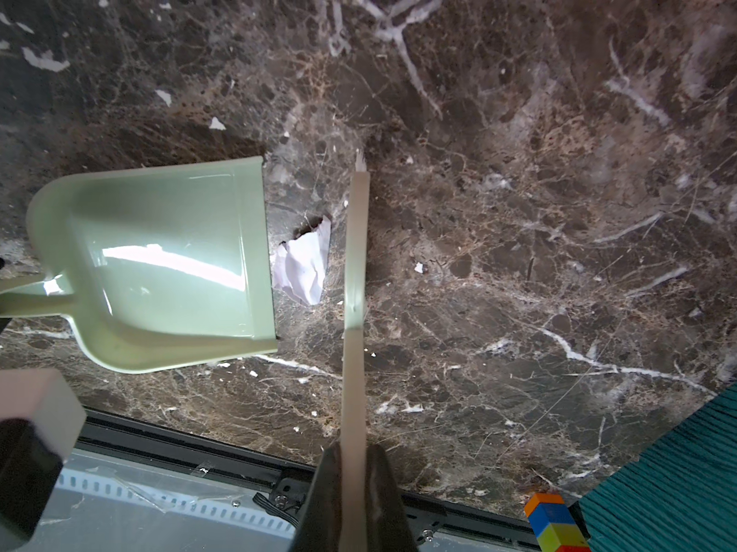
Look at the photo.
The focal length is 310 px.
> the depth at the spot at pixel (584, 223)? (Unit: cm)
21.6 cm
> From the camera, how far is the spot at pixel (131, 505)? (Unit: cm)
31.5 cm
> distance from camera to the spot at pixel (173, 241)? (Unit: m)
0.190 m
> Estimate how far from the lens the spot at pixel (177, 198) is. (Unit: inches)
7.1 in
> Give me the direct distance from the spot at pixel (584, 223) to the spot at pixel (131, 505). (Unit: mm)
493 mm
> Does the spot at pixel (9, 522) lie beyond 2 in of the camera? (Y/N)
Y
